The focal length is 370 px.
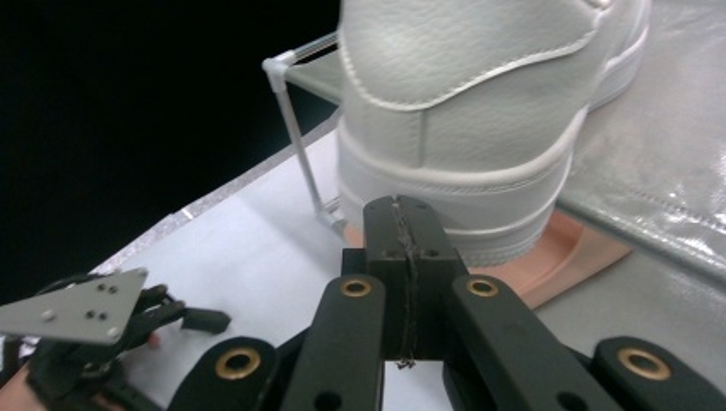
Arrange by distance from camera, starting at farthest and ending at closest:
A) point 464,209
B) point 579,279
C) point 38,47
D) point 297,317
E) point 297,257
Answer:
point 38,47 → point 297,257 → point 297,317 → point 579,279 → point 464,209

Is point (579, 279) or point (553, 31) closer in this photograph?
point (553, 31)

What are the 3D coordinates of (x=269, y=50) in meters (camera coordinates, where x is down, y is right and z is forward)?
(-0.521, -0.312, 1.252)

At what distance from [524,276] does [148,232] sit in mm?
1334

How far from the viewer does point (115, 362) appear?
0.277 m

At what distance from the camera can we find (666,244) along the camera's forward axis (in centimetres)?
13.0

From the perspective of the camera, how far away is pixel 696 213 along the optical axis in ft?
0.452

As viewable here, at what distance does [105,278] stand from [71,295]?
0.022 m

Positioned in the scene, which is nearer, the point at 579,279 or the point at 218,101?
the point at 579,279

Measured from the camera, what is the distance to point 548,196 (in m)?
0.122

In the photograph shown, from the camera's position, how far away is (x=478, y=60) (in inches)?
3.60

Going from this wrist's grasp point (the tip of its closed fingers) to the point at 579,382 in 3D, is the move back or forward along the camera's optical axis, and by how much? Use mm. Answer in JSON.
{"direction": "back", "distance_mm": 65}

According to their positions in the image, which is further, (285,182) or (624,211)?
(285,182)

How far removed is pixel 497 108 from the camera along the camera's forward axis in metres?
0.099

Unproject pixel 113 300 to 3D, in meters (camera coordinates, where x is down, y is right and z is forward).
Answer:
(0.065, -0.169, 0.251)

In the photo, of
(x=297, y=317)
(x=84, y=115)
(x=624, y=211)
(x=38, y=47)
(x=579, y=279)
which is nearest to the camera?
(x=624, y=211)

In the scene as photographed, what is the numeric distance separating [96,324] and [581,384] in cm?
27.7

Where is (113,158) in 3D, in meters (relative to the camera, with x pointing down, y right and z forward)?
(-0.139, -0.740, 1.101)

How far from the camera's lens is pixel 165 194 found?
1269 millimetres

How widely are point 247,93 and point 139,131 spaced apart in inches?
14.10

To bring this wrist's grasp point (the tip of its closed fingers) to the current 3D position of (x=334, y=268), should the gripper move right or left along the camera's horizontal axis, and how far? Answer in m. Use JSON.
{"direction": "left", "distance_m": 0.038}

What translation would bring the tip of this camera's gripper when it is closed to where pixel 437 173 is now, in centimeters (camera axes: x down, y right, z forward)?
(-1.6, 1.4, 0.0)

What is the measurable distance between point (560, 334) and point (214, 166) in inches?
50.07

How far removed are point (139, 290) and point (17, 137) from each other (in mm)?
995

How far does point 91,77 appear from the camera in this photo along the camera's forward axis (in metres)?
0.976

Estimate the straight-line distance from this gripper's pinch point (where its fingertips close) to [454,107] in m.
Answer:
0.039

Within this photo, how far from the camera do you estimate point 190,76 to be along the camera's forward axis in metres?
1.130
